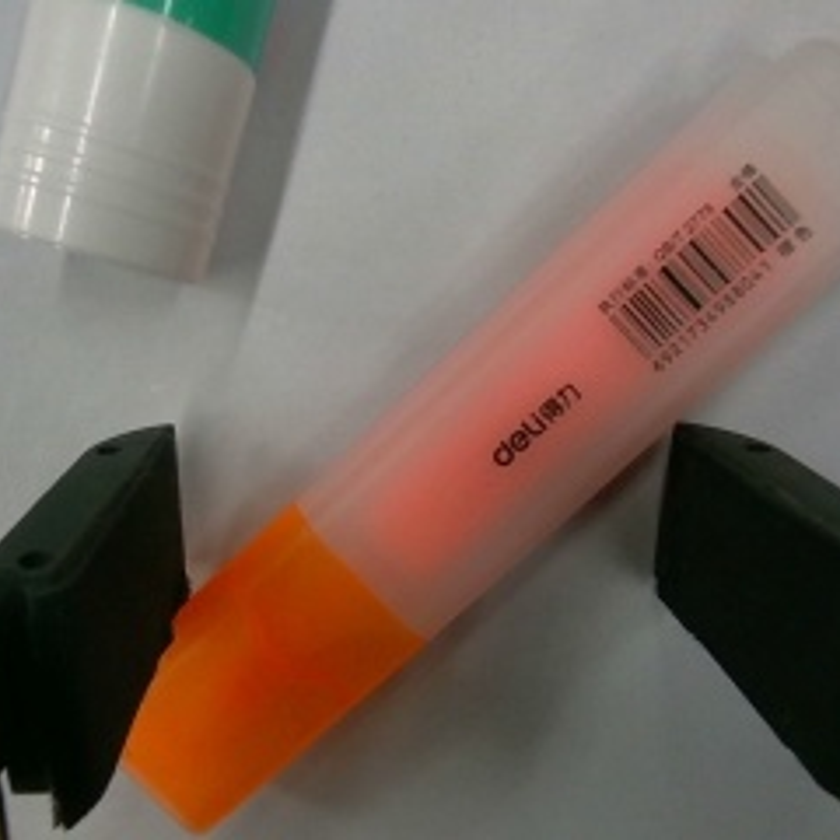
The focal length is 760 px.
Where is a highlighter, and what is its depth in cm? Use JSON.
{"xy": [754, 208], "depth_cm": 8.3}
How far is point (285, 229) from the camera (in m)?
0.101
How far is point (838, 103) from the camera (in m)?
0.084
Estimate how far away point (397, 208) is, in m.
0.100
